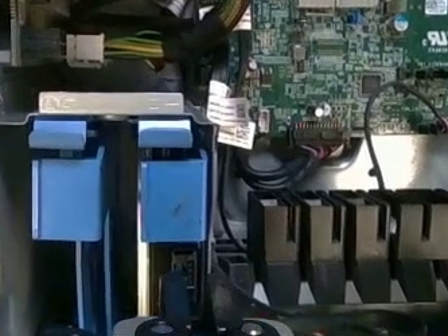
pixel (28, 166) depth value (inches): 7
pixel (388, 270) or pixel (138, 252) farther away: pixel (388, 270)
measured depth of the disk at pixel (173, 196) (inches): 7
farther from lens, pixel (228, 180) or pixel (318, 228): pixel (228, 180)
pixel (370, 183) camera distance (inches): 13
